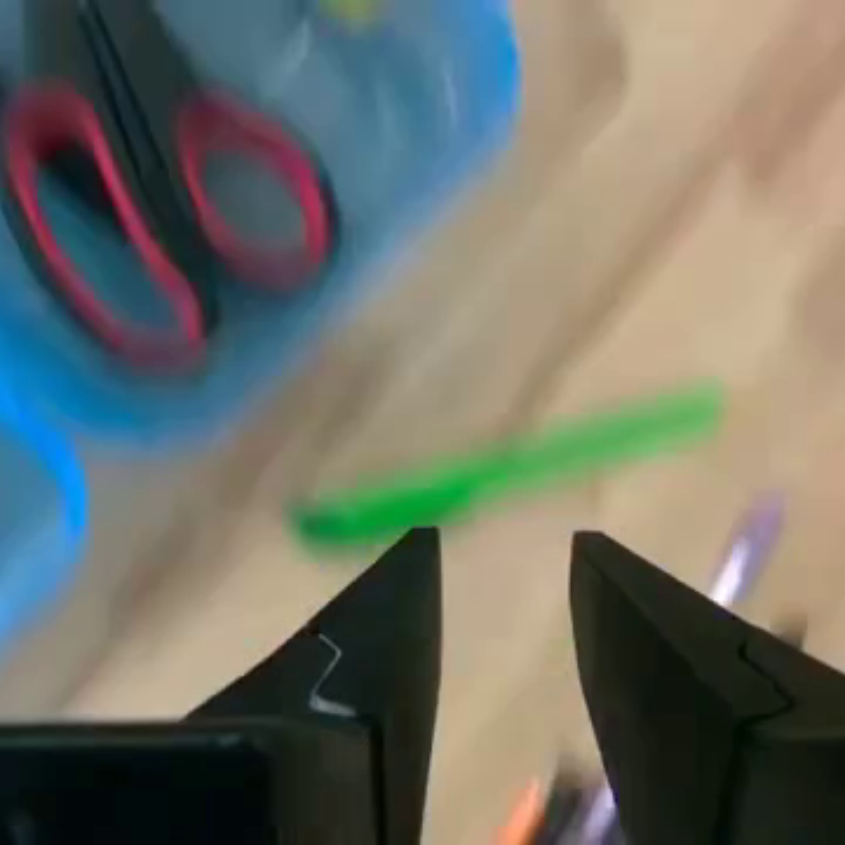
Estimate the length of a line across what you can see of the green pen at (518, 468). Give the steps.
Real size ≈ 14.3 cm
Edges: (300, 534), (722, 407)
Apparent size = √((722 - 300)² + (534 - 407)²) = 441 px
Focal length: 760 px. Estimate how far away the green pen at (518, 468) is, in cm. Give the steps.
Distance from the camera = focal length × real size / apparent size = 760 × 14.3 / 441 = 24.6 cm
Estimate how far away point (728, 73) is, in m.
0.239
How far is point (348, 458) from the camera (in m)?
0.226
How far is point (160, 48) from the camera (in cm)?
18.8
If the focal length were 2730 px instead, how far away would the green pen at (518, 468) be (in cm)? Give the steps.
Distance from the camera = focal length × real size / apparent size = 2730 × 14.3 / 441 = 88.5 cm
